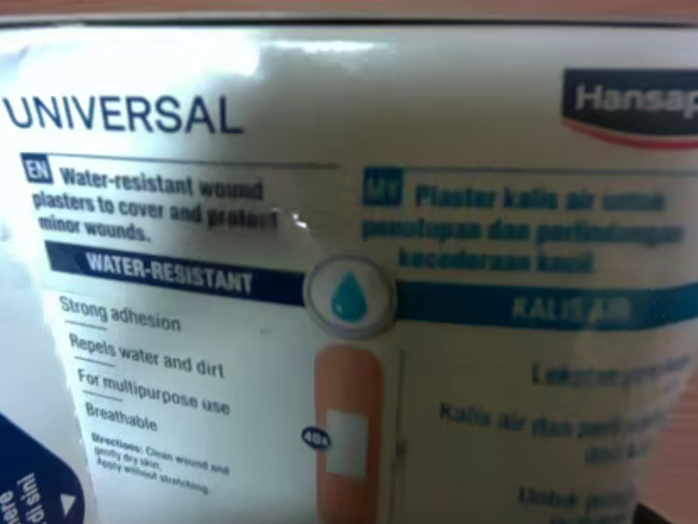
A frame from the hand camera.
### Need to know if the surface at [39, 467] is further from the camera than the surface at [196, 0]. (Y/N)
N

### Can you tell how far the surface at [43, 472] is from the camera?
around 6.5cm

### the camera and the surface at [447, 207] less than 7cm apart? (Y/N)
Y

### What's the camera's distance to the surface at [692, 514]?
around 29.3cm

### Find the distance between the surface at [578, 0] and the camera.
around 28.3cm

